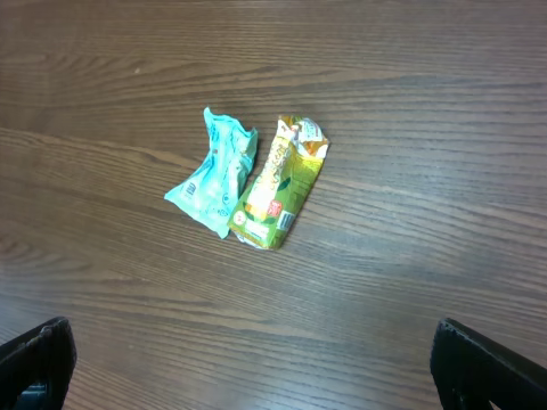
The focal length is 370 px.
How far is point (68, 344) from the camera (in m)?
0.094
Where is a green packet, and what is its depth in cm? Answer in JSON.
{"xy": [268, 208], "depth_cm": 36.7}
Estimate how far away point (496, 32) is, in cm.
35.9
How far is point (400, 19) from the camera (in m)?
0.391
